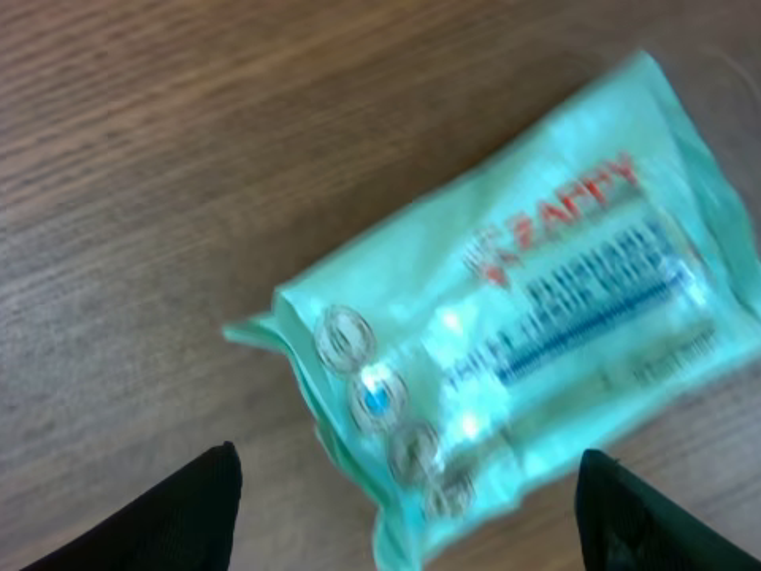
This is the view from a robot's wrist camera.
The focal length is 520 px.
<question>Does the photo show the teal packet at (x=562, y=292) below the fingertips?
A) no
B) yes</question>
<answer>A</answer>
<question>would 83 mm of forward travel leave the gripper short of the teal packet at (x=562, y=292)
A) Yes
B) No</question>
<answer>B</answer>
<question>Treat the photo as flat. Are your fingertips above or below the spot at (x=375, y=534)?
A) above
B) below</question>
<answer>A</answer>
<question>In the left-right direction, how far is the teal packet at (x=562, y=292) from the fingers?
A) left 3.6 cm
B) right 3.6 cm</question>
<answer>B</answer>
